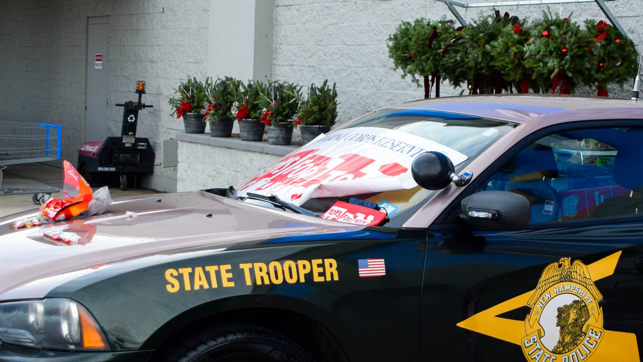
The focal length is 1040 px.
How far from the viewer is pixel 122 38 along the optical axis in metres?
16.2

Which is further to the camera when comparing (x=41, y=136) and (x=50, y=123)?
(x=50, y=123)

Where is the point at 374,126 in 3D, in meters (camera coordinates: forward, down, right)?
(4.81, -0.25, 0.24)

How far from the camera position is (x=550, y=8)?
9227 mm

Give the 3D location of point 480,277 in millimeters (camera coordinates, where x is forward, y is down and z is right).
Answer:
(3846, 361, 591)

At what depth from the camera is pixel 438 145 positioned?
4290mm

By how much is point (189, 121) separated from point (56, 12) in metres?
7.09

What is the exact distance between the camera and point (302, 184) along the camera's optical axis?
4439mm

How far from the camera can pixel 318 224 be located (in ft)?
13.0

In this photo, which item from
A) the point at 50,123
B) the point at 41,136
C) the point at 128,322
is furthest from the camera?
the point at 50,123

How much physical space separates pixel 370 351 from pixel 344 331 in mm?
123

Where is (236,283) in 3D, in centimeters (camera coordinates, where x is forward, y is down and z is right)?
(358, 35, -28)

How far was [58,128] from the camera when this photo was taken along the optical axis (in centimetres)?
1372

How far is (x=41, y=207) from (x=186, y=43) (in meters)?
9.72

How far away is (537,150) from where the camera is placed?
4148mm

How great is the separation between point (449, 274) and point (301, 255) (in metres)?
0.56

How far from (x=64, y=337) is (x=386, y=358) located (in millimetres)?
1098

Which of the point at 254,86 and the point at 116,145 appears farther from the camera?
the point at 116,145

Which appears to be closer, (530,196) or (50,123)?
(530,196)

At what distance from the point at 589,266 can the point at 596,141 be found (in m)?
0.57

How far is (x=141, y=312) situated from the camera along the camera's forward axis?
11.4 ft

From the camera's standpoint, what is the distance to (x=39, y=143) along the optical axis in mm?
14071

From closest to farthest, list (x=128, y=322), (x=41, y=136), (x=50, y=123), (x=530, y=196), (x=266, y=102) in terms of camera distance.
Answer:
(x=128, y=322) → (x=530, y=196) → (x=266, y=102) → (x=41, y=136) → (x=50, y=123)
